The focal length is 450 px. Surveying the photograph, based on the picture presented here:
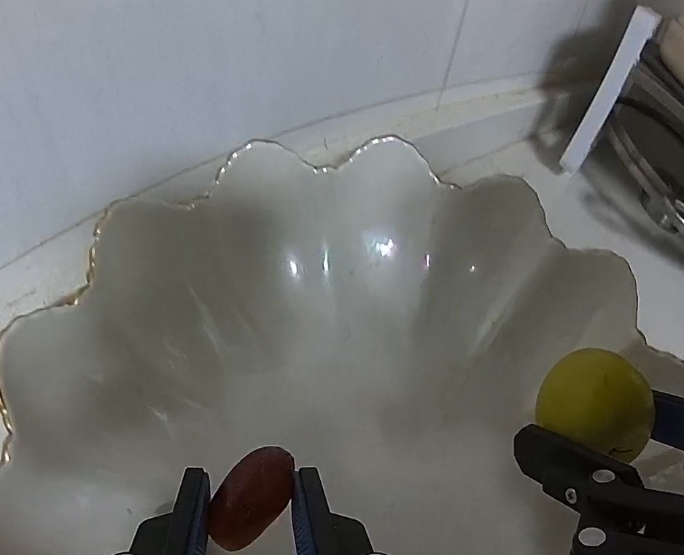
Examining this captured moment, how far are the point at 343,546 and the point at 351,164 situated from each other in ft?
0.52

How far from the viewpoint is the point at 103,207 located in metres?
0.16

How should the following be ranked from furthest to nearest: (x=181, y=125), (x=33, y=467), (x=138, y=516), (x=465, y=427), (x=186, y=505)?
1. (x=465, y=427)
2. (x=181, y=125)
3. (x=138, y=516)
4. (x=33, y=467)
5. (x=186, y=505)

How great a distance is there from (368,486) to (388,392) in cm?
4.3

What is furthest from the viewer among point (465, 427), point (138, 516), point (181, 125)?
point (465, 427)

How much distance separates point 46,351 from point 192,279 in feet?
0.21

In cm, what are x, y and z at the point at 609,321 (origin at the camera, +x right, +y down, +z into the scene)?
(12.9, 1.4, 18.6)

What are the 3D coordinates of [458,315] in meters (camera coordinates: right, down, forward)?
(0.057, 0.017, 0.212)

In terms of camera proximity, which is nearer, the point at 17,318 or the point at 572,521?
the point at 17,318

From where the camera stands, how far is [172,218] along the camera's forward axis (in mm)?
164

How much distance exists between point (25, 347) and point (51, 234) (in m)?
0.06

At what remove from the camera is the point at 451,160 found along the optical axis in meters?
0.31

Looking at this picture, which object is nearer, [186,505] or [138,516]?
[186,505]

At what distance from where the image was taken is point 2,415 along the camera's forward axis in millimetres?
104

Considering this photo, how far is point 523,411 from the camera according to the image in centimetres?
19.6

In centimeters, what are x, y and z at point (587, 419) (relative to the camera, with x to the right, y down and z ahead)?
(8.5, 4.2, 13.0)

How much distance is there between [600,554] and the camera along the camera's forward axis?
0.229 feet

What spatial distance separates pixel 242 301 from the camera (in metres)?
0.18

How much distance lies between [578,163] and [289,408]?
30.1cm

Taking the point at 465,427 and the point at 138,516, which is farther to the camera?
the point at 465,427

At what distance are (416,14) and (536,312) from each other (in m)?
0.16

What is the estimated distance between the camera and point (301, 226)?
19.3cm

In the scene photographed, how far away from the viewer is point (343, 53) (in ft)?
0.63
